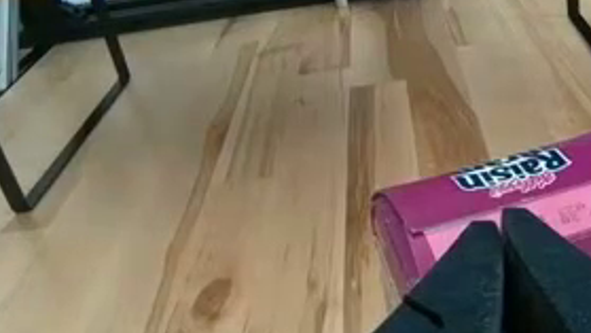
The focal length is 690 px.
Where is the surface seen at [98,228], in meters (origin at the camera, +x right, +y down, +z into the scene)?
(-0.113, 0.036, 0.444)

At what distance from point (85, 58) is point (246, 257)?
41.7 centimetres

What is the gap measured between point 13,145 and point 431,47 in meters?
0.336

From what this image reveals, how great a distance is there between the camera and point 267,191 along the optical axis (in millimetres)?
435

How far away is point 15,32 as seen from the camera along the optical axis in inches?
28.61

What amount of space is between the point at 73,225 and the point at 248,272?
137 mm

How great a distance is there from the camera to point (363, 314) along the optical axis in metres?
0.325

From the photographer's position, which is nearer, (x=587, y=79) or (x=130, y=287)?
(x=130, y=287)

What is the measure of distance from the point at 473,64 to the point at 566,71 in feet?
0.246

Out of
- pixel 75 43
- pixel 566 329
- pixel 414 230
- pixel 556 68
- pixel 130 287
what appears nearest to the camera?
pixel 566 329

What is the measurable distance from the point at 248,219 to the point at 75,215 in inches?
4.71

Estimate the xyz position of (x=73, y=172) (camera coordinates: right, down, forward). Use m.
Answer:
(-0.149, 0.003, 0.516)

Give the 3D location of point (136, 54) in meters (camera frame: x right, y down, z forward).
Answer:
(-0.151, -0.112, 0.713)

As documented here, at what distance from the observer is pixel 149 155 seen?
51.3 cm

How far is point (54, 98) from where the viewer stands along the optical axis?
651mm

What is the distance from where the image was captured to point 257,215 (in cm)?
41.7

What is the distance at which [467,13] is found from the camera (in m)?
0.624

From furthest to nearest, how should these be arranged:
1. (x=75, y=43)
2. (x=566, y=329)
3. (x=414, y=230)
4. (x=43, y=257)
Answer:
1. (x=75, y=43)
2. (x=43, y=257)
3. (x=414, y=230)
4. (x=566, y=329)

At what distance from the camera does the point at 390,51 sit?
0.581 meters

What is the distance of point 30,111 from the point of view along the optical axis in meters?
0.632

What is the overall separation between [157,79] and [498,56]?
0.300 metres

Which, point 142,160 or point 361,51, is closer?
point 142,160

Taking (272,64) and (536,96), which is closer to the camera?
(536,96)
